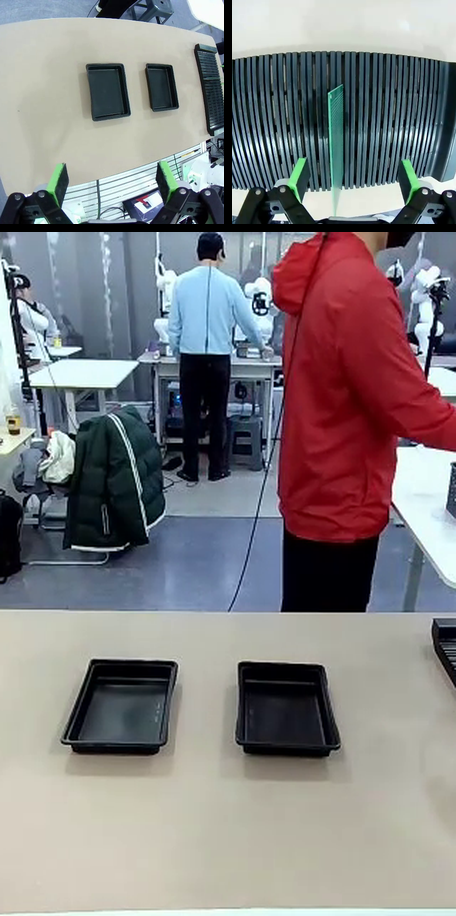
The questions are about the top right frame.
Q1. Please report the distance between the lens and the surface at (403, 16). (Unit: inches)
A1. 7.5 in.

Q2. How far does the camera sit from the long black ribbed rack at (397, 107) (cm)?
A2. 19.6 cm.

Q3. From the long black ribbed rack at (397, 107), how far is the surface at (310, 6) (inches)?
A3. 6.5 in.

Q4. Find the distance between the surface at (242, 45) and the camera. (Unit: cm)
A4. 17.2 cm.

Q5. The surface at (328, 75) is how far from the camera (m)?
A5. 0.181 m.

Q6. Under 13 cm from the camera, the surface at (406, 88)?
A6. No.

